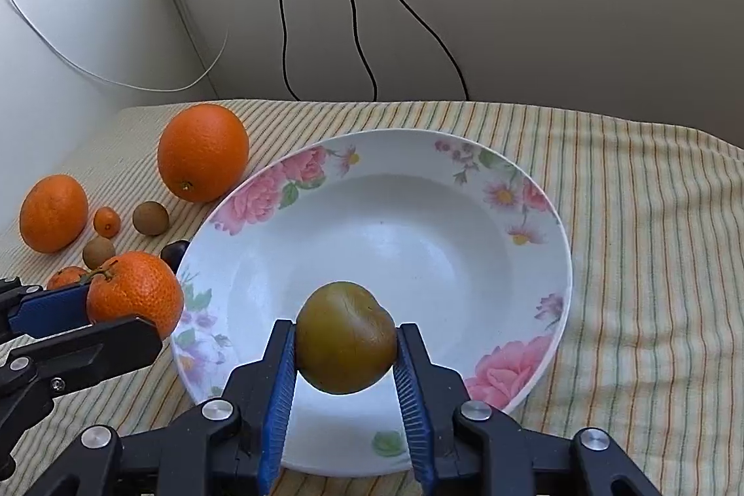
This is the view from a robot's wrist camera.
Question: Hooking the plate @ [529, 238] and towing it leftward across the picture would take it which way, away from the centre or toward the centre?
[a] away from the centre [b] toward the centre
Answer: [b] toward the centre

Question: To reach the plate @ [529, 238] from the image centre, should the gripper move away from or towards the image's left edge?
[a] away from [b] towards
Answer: [a] away from

